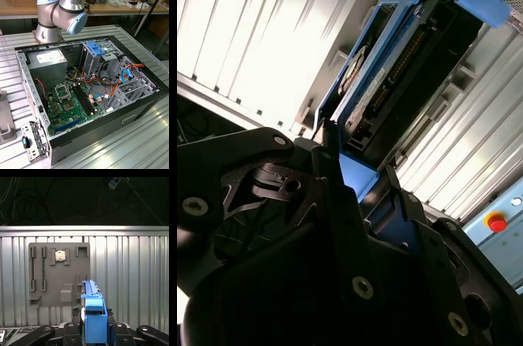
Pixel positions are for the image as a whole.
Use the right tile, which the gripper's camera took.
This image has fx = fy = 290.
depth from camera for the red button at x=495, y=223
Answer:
Close to 52.7 centimetres.
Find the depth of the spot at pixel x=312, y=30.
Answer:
41.7 centimetres.
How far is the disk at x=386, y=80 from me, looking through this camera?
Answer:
Estimated at 12.9 centimetres.
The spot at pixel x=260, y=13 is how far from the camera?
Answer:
I'd estimate 40.4 centimetres.
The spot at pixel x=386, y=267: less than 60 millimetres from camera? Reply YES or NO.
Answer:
NO.
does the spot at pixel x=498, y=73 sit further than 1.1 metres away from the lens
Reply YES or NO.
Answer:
NO.
